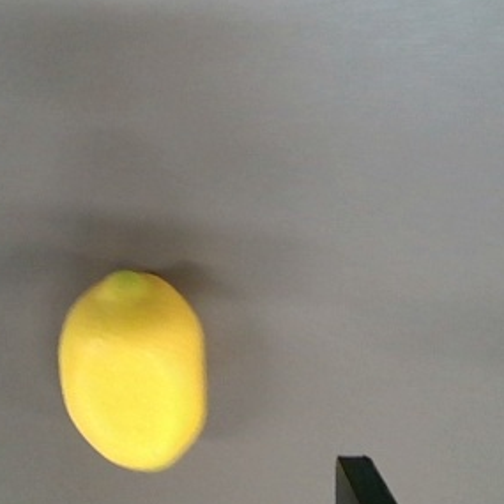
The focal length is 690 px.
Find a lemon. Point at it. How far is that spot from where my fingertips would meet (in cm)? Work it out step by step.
Where the fingertips would meet: at (134, 469), depth ≈ 16.4 cm
Lemon: at (129, 351), depth ≈ 27.2 cm
Forward = object depth − fingertip depth = 27.2 − 16.4 = 10.8 cm
Right of the fingertips ≈ -0.9 cm
Down from the fingertips ≈ -0.8 cm
Straight-line distance = √(forward² + right² + down²) = √(10.8² + (-0.9)² + (-0.8)²) = 10.9 cm
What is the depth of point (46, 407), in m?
0.344
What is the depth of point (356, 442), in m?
0.331
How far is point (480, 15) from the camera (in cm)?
26.4
